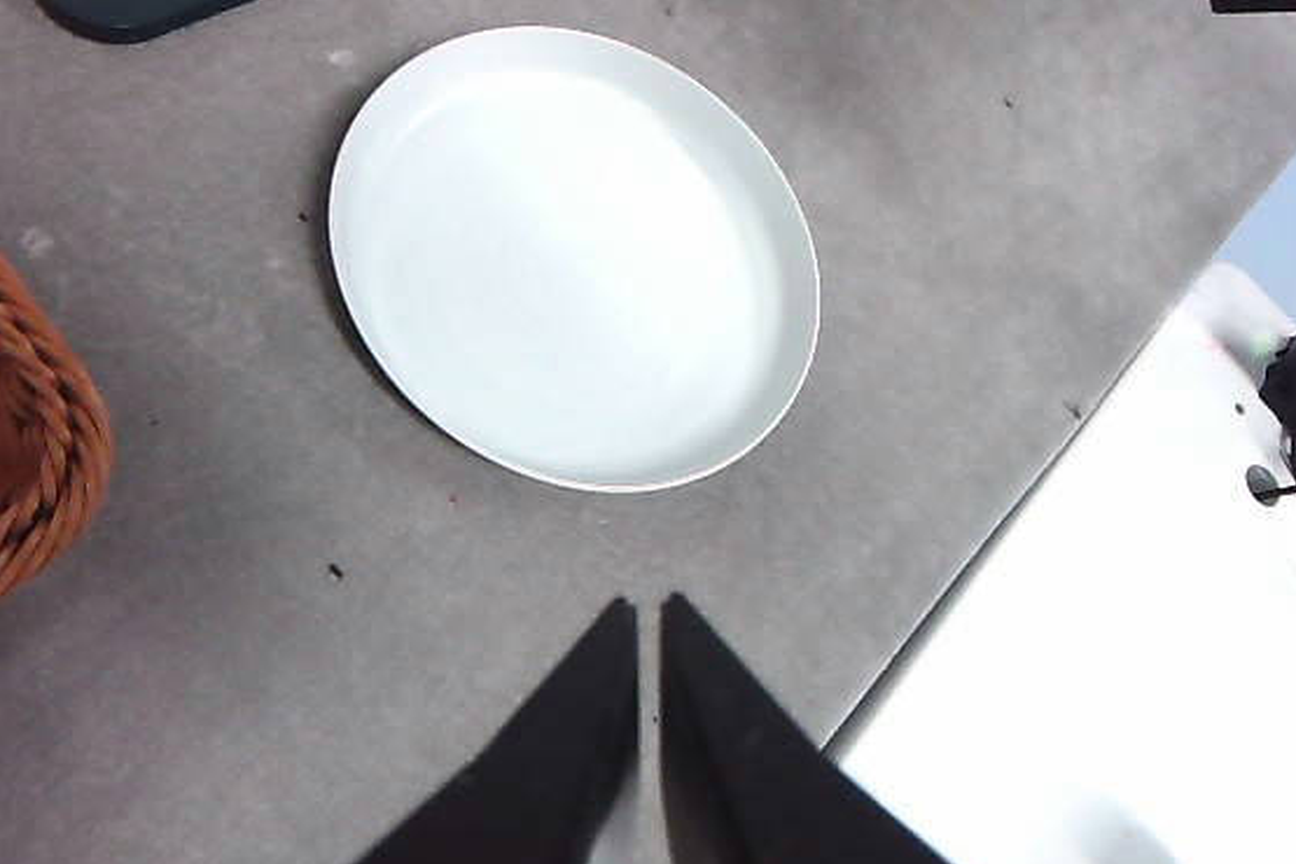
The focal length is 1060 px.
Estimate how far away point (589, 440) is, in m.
0.374
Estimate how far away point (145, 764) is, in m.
0.291
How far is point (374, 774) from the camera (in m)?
0.312
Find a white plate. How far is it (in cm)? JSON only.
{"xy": [573, 253], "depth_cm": 39.9}
